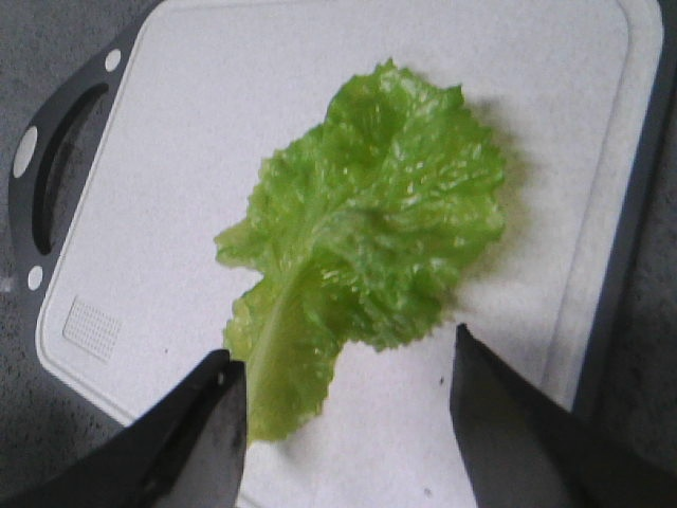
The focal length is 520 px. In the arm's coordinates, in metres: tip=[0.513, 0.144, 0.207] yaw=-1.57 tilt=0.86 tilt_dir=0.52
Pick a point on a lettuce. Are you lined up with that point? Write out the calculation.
Lettuce: at (370, 214)
Spot straight below the gripper: (463, 402)
Gap right in the picture ≈ -0.018 m
Gap up in the picture ≈ 0.065 m
Picture right, in the arm's axes = (cos(yaw), sin(yaw)) = (cos(-1.57), sin(-1.57)) = (0.001, -1.000)
Picture up, in the arm's axes = (-sin(yaw), cos(yaw)) = (1.000, 0.001)
Move = gap right × picture right + gap up × picture up = -0.018 × (0.001, -1.000) + 0.065 × (1.000, 0.001) = (0.065, 0.018) m
Target = tip + move = (0.513, 0.144) + (0.065, 0.018) = (0.578, 0.162) m
Distance to move = √(0.065² + 0.018²) = 0.067 m
Lined up (within 0.02 m)? 0.067 ≥ 0.02, so no
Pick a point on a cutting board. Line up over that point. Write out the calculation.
Cutting board: at (226, 79)
Spot straight below the gripper: (463, 402)
Gap right in the picture ≈ -0.112 m
Gap up in the picture ≈ 0.175 m
Picture right, in the arm's axes = (cos(yaw), sin(yaw)) = (cos(-1.57), sin(-1.57)) = (0.001, -1.000)
Picture up, in the arm's axes = (-sin(yaw), cos(yaw)) = (1.000, 0.001)
Move = gap right × picture right + gap up × picture up = -0.112 × (0.001, -1.000) + 0.175 × (1.000, 0.001) = (0.175, 0.112) m
Target = tip + move = (0.513, 0.144) + (0.175, 0.112) = (0.688, 0.256) m
Distance to move = √(0.175² + 0.112²) = 0.208 m
Lined up before the move (within 0.02 m)? 0.208 ≥ 0.02, so no
